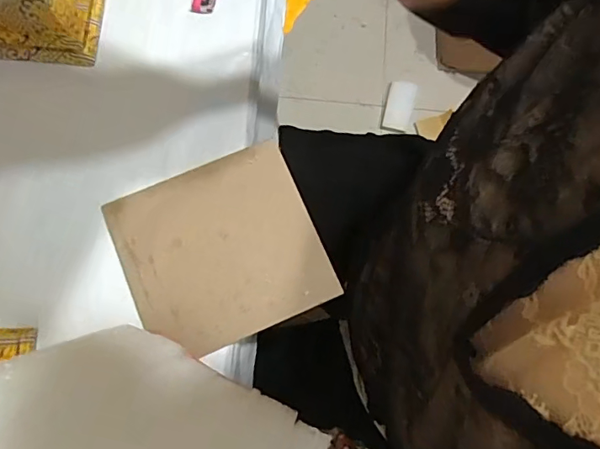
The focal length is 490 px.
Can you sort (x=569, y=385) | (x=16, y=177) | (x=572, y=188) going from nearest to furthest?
(x=569, y=385), (x=572, y=188), (x=16, y=177)

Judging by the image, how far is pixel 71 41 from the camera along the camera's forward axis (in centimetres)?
43.0

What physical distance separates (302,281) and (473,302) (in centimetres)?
18.2

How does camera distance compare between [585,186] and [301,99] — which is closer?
[585,186]

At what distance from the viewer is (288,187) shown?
447 millimetres

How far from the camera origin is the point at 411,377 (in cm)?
31.3

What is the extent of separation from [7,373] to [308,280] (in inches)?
9.85

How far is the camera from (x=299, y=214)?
445 millimetres

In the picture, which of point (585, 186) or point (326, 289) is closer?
point (585, 186)

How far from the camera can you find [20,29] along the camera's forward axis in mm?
411

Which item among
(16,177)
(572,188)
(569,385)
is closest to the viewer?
(569,385)

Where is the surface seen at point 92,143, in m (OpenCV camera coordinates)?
(-0.194, -0.076, 0.439)

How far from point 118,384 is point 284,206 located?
225mm

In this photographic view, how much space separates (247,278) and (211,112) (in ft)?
0.521

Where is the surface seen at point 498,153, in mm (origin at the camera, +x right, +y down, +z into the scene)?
(111, -41, 284)

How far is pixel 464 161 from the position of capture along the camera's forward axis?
12.00 inches

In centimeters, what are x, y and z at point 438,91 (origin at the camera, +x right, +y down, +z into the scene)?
(34.0, -33.5, 122.2)

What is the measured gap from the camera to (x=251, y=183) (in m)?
0.444

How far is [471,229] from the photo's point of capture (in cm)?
28.9

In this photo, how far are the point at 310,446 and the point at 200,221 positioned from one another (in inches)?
8.77

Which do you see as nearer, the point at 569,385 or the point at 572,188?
the point at 569,385

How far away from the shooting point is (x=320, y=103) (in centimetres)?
121.9

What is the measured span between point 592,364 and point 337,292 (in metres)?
0.237
